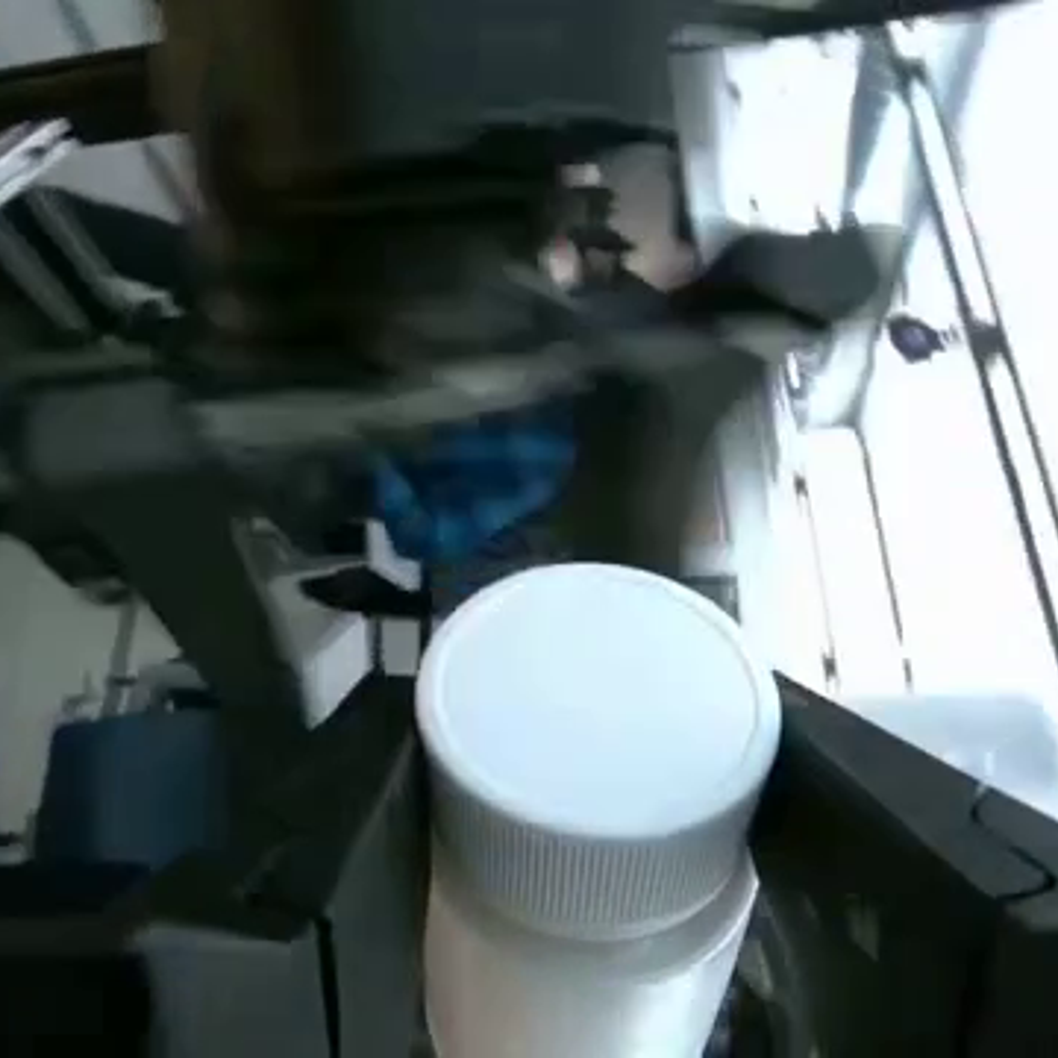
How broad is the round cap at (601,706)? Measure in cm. Roughly 3.2 cm.
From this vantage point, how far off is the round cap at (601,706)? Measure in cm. It's roughly 9.3 cm from the lens.
